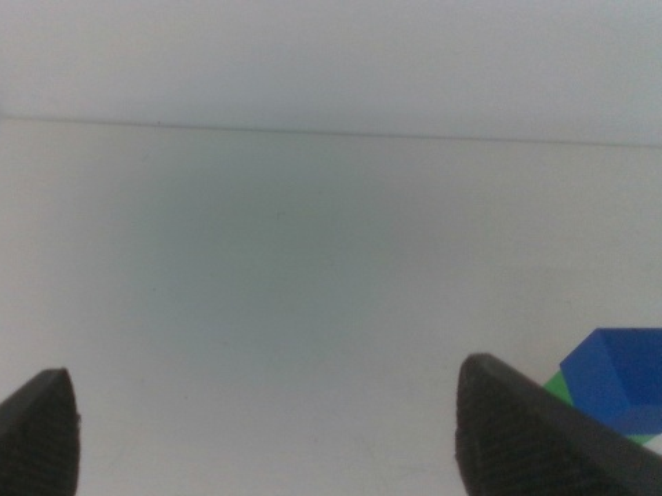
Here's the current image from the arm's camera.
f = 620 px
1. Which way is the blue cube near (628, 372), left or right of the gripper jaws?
My answer: right.
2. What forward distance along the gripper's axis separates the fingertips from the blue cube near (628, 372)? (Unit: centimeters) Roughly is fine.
Approx. 22 cm.
